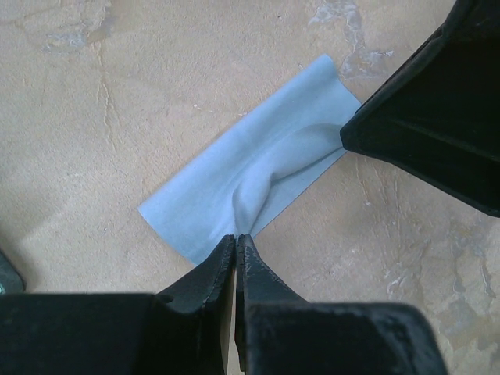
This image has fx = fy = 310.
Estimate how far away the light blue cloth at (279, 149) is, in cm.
18.1
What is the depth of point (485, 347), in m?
0.184
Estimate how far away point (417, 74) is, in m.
0.101
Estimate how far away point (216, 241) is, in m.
0.165
